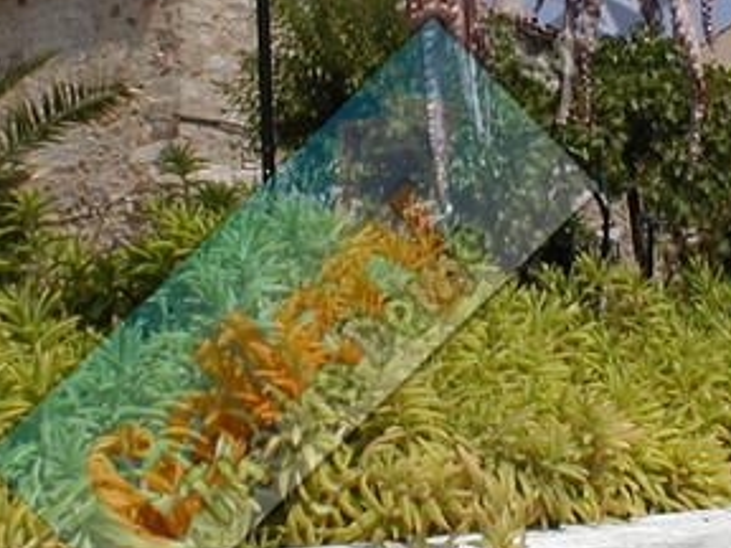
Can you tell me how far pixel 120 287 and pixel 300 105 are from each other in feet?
25.9

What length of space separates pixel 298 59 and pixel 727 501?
814cm

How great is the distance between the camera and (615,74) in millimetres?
10319

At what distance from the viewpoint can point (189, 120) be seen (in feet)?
40.9

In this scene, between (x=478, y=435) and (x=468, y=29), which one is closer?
(x=478, y=435)

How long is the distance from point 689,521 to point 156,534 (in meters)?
0.80

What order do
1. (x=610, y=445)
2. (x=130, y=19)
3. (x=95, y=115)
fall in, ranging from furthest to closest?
(x=130, y=19) → (x=95, y=115) → (x=610, y=445)

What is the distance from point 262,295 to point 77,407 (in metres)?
0.33

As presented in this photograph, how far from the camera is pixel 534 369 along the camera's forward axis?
2.37m

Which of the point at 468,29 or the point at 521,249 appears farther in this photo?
the point at 468,29

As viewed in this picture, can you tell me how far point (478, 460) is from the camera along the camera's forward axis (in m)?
2.04

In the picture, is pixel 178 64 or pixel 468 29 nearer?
pixel 468 29

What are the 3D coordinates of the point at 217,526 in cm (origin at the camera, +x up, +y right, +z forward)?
(-31, -18, 190)

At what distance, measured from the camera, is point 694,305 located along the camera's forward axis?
3.20 m

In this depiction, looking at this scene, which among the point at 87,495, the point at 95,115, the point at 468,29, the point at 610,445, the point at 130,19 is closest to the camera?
the point at 87,495

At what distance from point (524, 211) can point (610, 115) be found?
626 cm

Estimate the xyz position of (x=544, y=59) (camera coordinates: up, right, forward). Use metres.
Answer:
(1.69, 1.41, 11.70)

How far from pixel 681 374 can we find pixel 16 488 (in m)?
1.22

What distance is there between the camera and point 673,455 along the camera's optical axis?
7.68 ft

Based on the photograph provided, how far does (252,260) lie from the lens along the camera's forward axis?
221 cm

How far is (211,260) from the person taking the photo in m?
2.25

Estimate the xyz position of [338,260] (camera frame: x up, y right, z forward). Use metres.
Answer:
(0.02, -0.04, 2.27)

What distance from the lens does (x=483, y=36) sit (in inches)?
162
